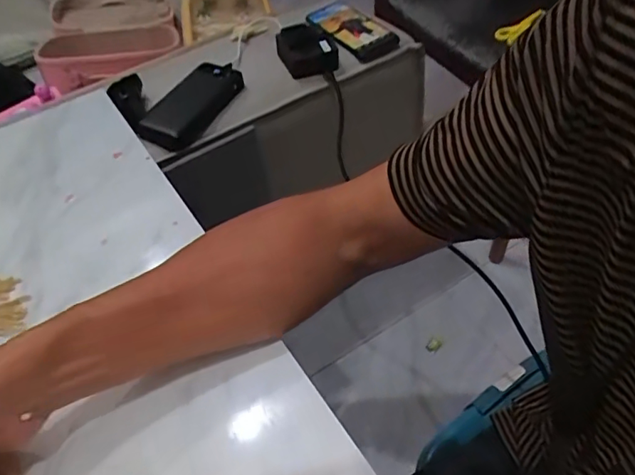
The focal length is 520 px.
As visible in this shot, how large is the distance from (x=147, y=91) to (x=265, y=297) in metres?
0.479

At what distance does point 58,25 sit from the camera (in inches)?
44.12

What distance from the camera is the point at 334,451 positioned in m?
0.334

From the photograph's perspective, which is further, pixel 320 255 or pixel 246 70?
pixel 246 70

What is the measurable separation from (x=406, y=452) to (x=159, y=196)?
2.144ft

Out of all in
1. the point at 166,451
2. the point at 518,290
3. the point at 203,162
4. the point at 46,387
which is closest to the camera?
the point at 46,387

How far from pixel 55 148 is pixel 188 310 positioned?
291 mm

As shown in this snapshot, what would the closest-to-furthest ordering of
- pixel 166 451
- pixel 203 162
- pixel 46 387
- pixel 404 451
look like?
pixel 46 387, pixel 166 451, pixel 203 162, pixel 404 451

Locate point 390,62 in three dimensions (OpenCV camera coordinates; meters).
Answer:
(0.110, -0.264, 0.792)

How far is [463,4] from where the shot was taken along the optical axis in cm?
98.2

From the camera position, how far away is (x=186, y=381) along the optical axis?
37.9cm

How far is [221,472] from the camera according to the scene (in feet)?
1.102

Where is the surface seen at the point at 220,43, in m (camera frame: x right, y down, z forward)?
(-0.152, -0.303, 0.818)

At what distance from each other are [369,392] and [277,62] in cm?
61.2

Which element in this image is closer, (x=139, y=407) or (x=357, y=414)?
(x=139, y=407)

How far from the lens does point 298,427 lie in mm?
347

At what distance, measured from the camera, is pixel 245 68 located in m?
0.745

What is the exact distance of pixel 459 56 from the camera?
100.6 centimetres

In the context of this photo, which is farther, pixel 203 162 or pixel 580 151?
pixel 203 162

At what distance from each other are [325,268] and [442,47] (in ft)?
2.503

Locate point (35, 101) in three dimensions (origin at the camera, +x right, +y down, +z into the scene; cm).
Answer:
(-44.4, -21.4, 82.3)

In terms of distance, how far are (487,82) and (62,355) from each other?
0.306 metres

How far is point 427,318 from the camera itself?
109.8 centimetres
